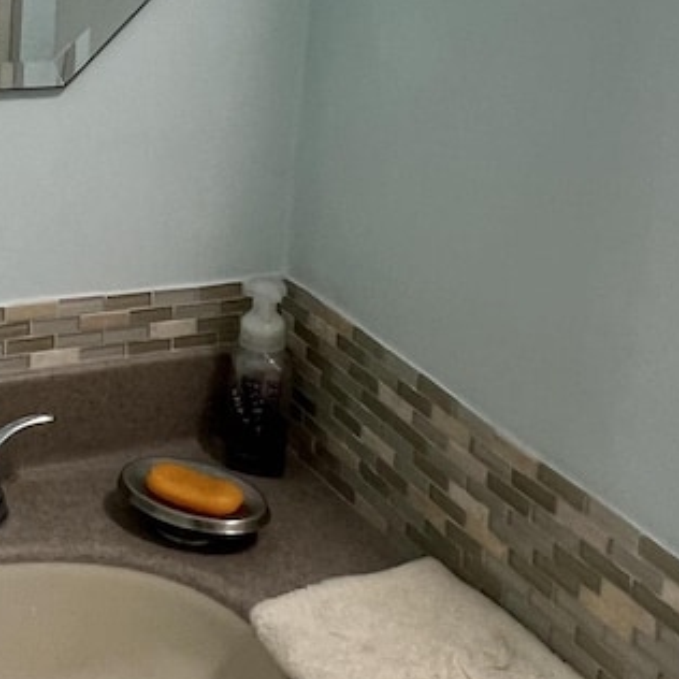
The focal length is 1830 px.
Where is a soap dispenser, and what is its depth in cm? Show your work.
Location: (258, 385)
Edges: (252, 473), (265, 278)
Size in the image = √((265 - 252)² + (473 - 278)²) = 195 px
Physical size ≈ 18.0 cm
Depth = focal length × physical size / size in the image = 1830 × 18.0 / 195 = 168.9 cm
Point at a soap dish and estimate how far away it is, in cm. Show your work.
Location: (188, 521)
Edges: (121, 488), (265, 525)
Size in the image = √((265 - 121)² + (525 - 488)²) = 149 px
Physical size ≈ 12.6 cm
Depth = focal length × physical size / size in the image = 1830 × 12.6 / 149 = 154.8 cm
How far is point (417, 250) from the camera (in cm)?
154.5
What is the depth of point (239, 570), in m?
1.535
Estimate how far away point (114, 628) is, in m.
1.552
